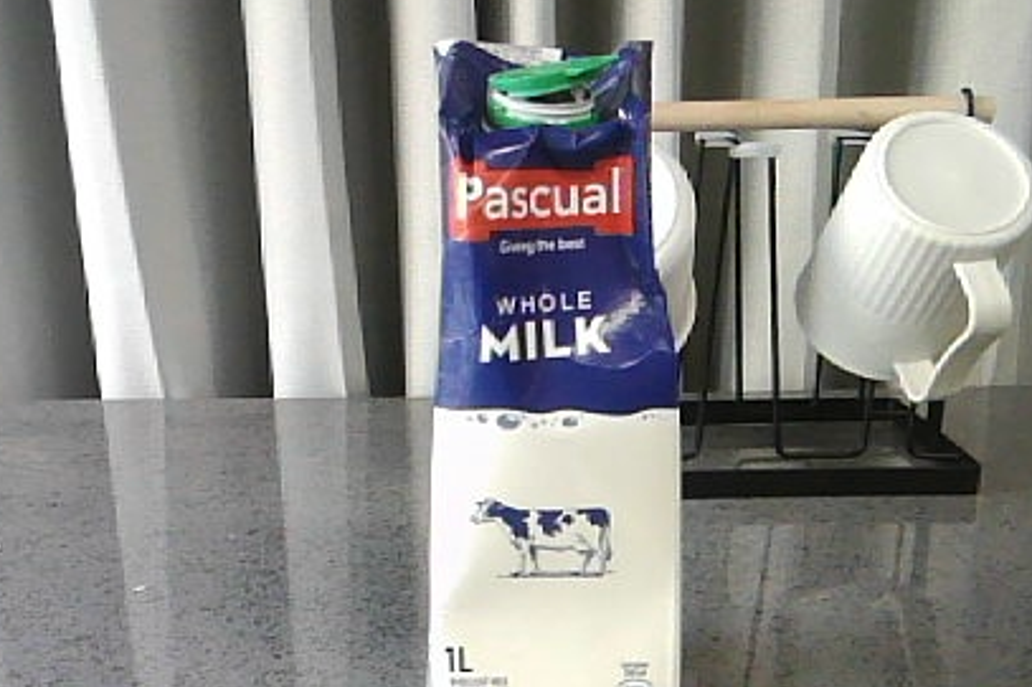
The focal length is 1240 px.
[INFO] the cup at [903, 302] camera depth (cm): 53.6
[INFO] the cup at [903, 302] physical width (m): 0.083
